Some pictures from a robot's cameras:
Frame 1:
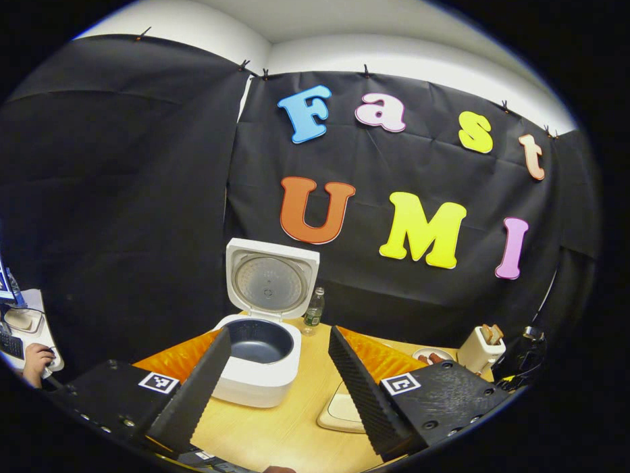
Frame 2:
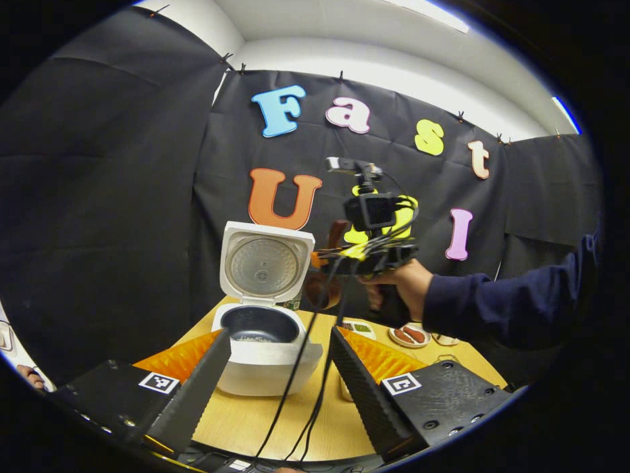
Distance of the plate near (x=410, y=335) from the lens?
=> 74.3 centimeters
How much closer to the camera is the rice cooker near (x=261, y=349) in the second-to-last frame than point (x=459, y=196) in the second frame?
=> 44.3 centimeters
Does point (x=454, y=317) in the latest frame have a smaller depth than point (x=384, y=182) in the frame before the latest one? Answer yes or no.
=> yes
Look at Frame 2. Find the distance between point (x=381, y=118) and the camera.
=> 91.3 centimeters
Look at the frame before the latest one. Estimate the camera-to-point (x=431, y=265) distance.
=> 77.6 centimeters
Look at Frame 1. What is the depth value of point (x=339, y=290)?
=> 85.2 centimeters
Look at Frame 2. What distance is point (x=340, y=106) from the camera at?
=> 88.9 centimeters
